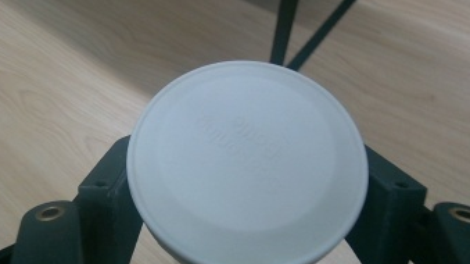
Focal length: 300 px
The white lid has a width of 2.4 inches.
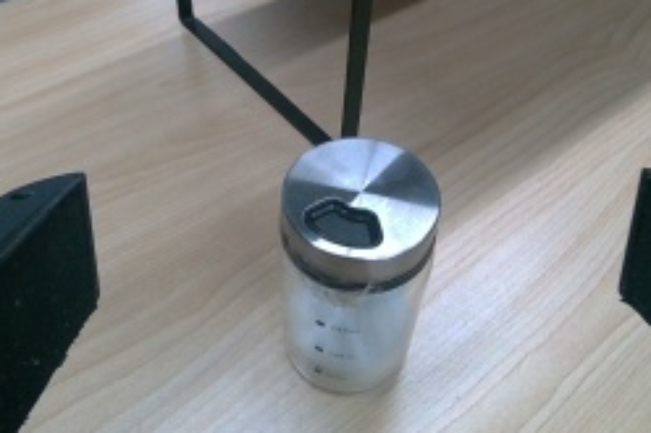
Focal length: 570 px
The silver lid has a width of 2.7 inches.
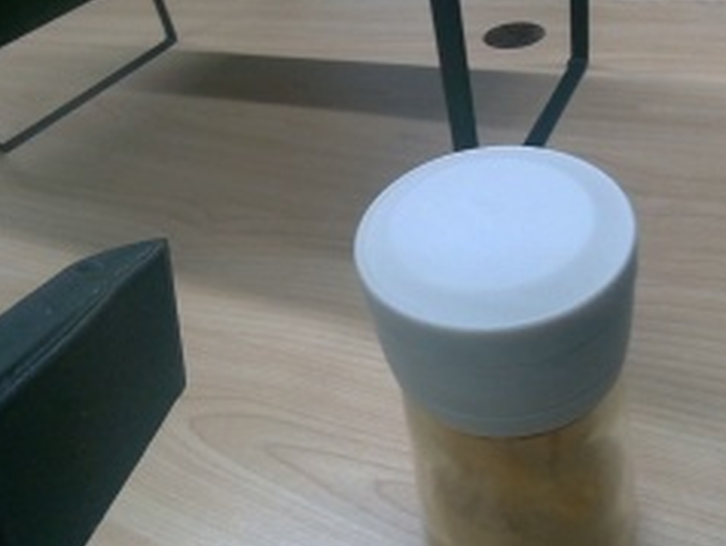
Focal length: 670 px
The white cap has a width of 2.5 inches.
